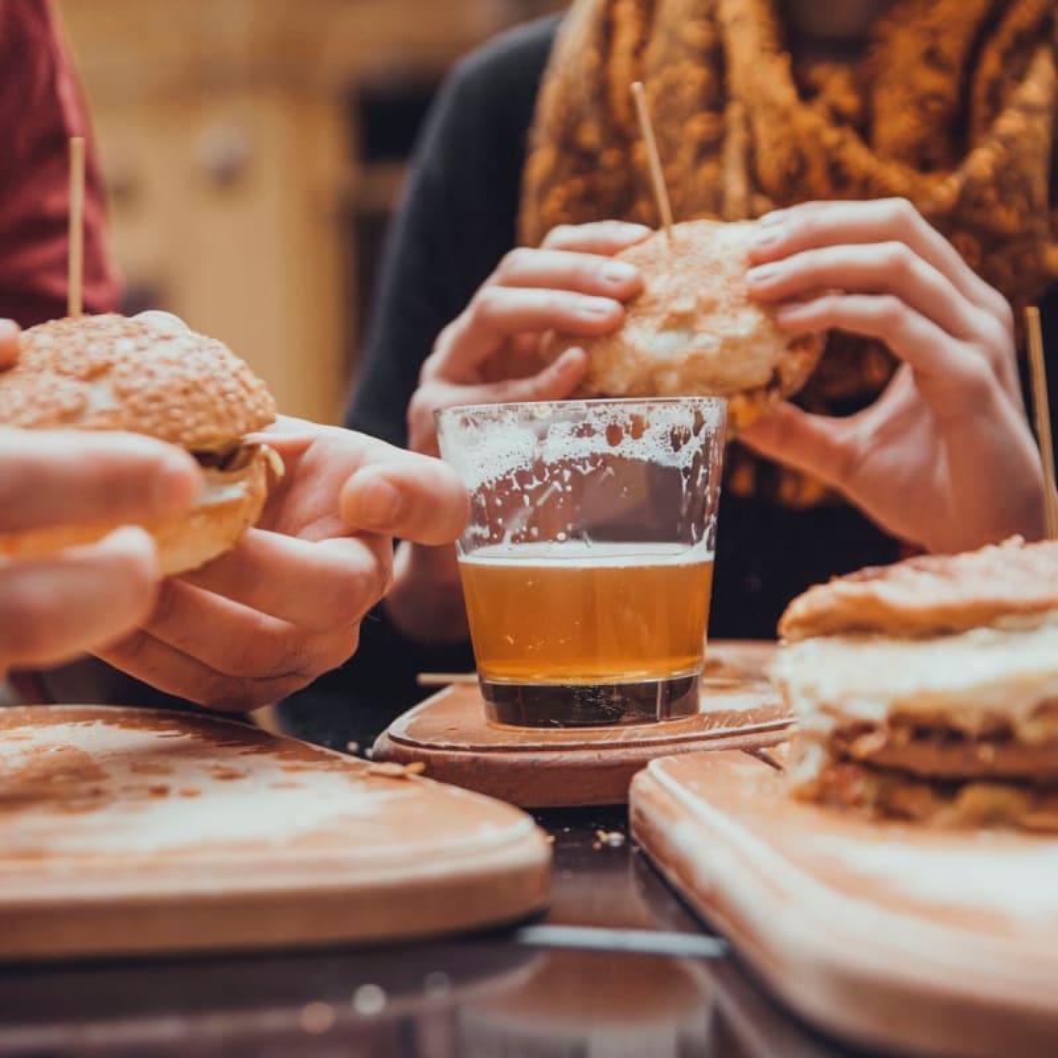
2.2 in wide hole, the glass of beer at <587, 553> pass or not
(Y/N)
N
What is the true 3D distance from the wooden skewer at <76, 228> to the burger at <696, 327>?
around 9.1 in
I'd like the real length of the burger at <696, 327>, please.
around 3.8 in
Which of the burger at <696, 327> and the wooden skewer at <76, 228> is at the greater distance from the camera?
the burger
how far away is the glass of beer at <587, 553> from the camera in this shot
around 25.8 in
